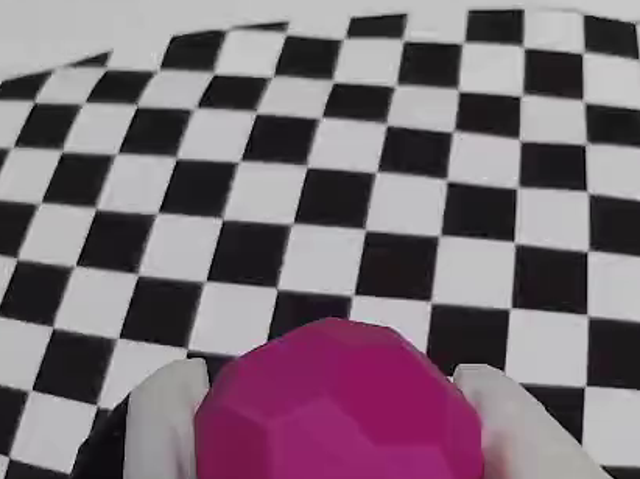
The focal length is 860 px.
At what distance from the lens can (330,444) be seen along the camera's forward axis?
0.09 meters

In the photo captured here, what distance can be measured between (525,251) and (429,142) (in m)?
0.05

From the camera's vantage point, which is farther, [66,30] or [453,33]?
[66,30]

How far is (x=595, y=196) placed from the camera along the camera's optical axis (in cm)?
23.0

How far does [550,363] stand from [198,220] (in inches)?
4.10

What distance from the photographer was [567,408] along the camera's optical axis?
0.637 feet

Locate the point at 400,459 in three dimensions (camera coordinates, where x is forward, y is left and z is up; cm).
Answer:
(9.3, -0.9, -2.5)

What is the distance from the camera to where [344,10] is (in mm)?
288

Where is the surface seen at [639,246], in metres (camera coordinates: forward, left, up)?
(0.219, -0.086, -0.002)

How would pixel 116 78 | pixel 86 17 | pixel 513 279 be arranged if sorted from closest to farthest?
pixel 513 279 < pixel 116 78 < pixel 86 17

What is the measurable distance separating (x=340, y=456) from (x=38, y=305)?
15.9 cm

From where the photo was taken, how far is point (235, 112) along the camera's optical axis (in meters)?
0.26

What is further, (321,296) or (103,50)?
(103,50)

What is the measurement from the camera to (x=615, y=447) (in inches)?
7.35

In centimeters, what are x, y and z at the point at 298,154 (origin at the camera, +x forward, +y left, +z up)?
(24.9, 0.6, 2.5)

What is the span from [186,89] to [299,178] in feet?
0.18

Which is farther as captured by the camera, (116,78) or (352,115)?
(116,78)

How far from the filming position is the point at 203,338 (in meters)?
0.22

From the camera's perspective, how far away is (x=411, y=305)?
8.50 inches

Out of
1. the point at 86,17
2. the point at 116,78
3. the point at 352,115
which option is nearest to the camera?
the point at 352,115

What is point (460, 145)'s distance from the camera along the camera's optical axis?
0.808 feet

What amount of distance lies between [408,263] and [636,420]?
7.2 cm
